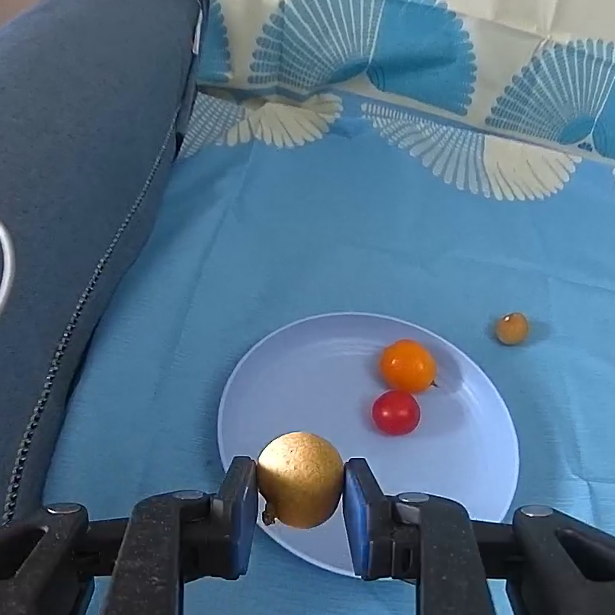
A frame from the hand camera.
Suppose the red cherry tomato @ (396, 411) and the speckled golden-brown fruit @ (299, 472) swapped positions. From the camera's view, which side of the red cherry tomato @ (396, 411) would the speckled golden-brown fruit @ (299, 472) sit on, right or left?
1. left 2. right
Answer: 2. right
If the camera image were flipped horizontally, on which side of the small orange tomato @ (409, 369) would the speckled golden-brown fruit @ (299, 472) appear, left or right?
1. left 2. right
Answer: 2. right
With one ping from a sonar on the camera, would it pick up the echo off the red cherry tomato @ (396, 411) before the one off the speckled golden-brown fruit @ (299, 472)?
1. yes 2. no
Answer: 2. no
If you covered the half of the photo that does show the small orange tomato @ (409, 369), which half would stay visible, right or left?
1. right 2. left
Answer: 2. left
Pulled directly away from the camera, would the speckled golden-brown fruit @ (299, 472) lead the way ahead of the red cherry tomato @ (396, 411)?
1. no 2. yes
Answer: 1. no
